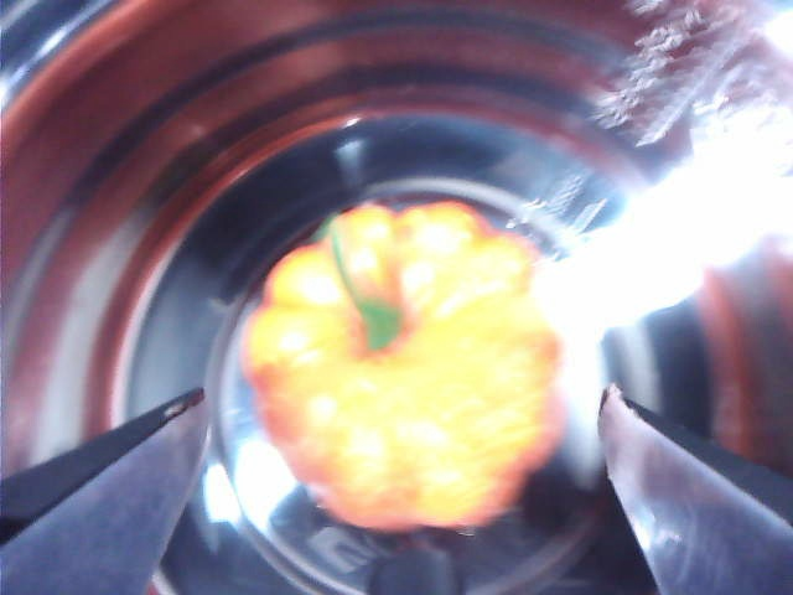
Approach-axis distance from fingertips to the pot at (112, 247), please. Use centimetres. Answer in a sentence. Moving straight along its axis, the tool tip reaches the level of the pot at (112, 247) after 4.4 centimetres.
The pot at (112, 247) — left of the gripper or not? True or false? True.
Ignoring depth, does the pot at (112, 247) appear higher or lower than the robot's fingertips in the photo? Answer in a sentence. The pot at (112, 247) is higher in the photo.
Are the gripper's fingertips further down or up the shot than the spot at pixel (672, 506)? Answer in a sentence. In the shot, the gripper's fingertips appear further up.
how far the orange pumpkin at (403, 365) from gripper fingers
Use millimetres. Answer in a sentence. The gap from the gripper tips to the orange pumpkin at (403, 365) is around 16 millimetres.
